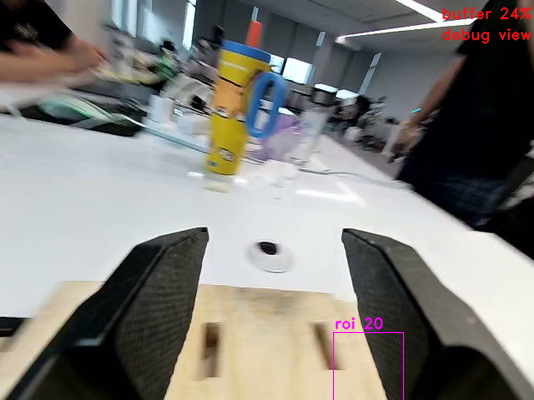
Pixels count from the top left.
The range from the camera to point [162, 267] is 6.6 centimetres.
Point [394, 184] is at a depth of 83.4 centimetres.
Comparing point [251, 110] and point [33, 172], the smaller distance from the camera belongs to point [33, 172].
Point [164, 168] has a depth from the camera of 42.3 centimetres.
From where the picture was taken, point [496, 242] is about 61.0 centimetres away.
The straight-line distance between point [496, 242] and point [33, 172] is 89.5 centimetres.
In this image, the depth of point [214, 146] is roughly 45.1 centimetres.
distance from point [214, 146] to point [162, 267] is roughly 41.6 centimetres
